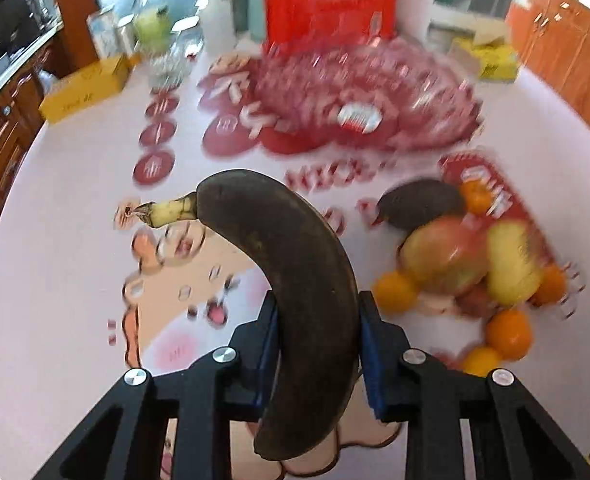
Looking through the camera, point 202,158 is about 0.32 m away.
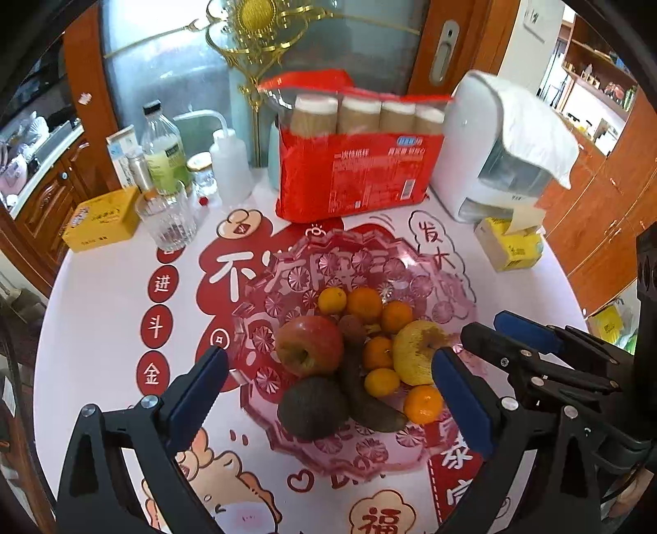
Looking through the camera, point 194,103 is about 0.35 m away.
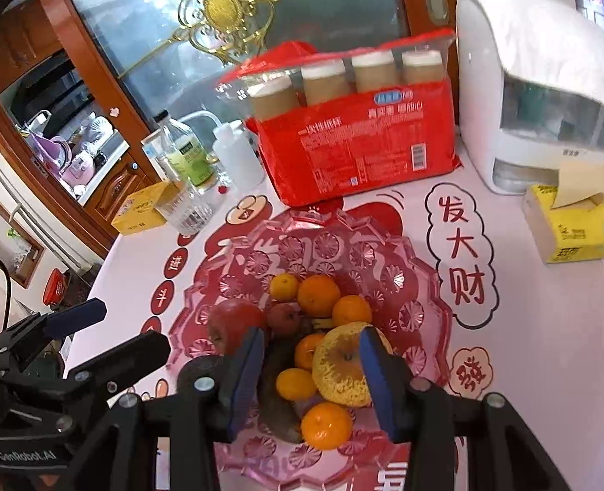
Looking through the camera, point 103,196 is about 1.12 m away.
